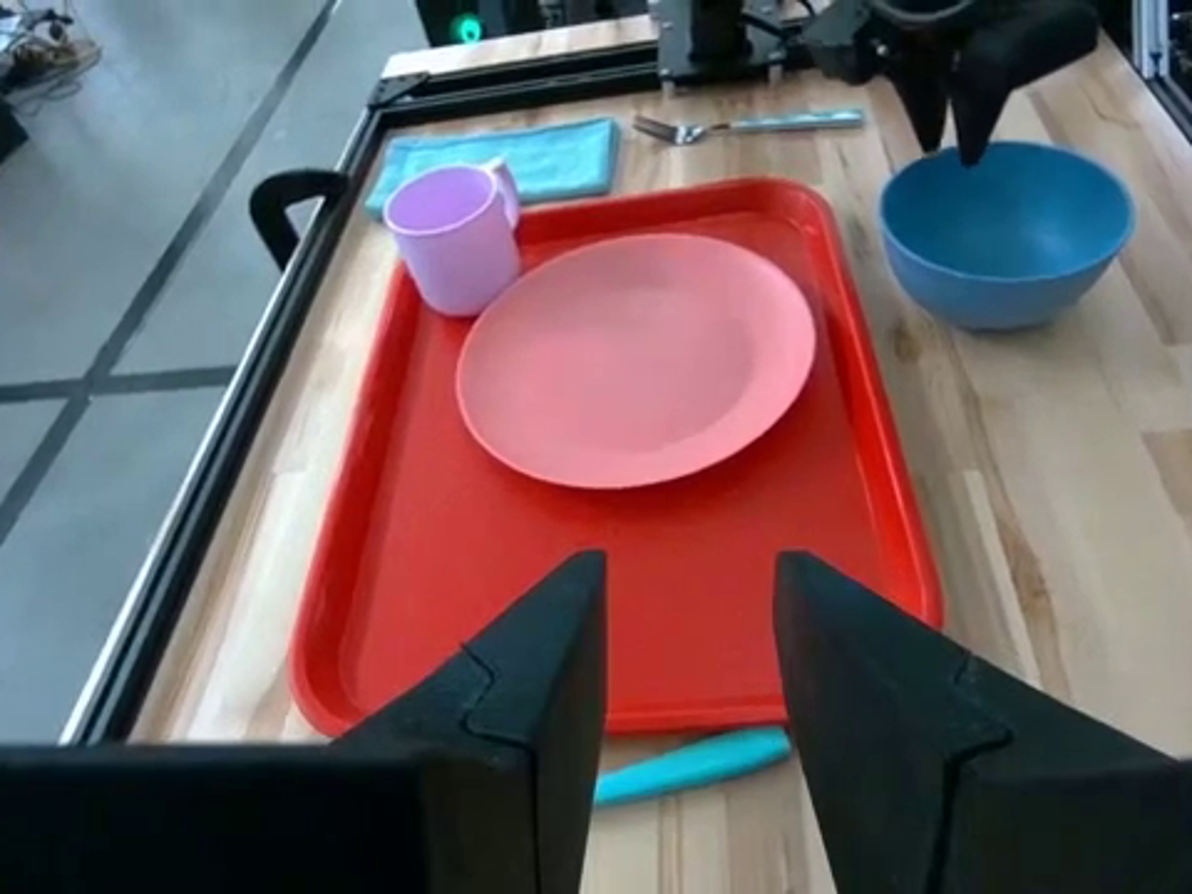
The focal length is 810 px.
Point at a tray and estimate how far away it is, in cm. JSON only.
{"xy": [450, 530], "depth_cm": 50.4}
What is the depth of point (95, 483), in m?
1.860
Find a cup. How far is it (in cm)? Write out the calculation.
Pixel: (450, 212)
Opposite edges: (433, 168), (496, 295)
Span in pixels = √((496 - 433)² + (295 - 168)²) = 142 px
Actual span ≈ 10.5 cm
Distance from the camera = focal length · actual span / span in pixels = 810 · 10.5 / 142 = 59.9 cm
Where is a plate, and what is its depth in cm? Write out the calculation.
Pixel: (636, 358)
Opposite edges: (461, 400), (812, 322)
Span in pixels = √((812 - 461)² + (400 - 322)²) = 360 px
Actual span ≈ 24.3 cm
Distance from the camera = focal length · actual span / span in pixels = 810 · 24.3 / 360 = 54.7 cm
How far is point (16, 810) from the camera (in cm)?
3.4
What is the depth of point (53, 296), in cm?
241.7
